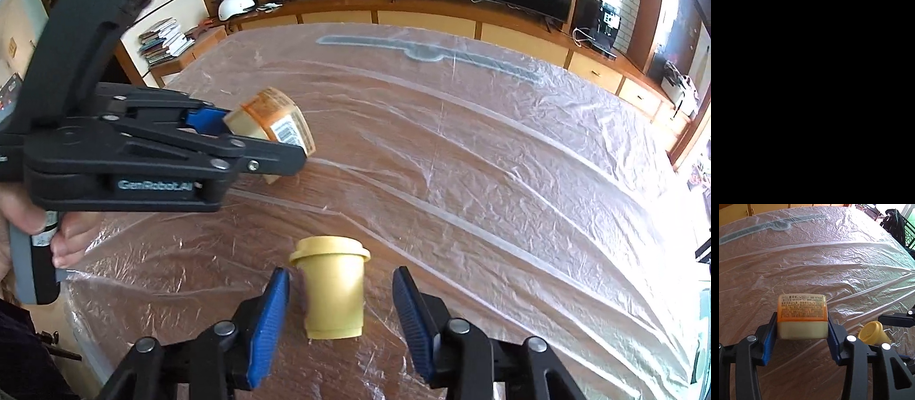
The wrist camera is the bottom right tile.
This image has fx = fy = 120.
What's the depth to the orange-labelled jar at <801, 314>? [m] 0.088 m.
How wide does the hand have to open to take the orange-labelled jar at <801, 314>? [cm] 3.9 cm.
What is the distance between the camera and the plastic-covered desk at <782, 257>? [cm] 18.0 cm.
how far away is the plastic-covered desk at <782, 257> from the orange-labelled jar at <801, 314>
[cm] 11.7 cm.
